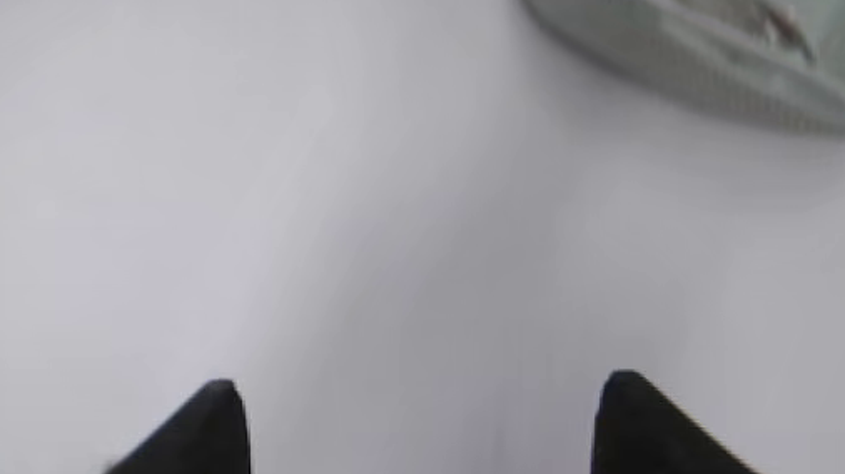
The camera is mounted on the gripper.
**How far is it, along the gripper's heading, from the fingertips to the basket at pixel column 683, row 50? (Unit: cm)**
12.7 cm

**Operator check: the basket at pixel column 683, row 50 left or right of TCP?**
right

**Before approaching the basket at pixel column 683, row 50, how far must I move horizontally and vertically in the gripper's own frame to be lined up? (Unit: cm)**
7.2 cm right, then 3.4 cm up

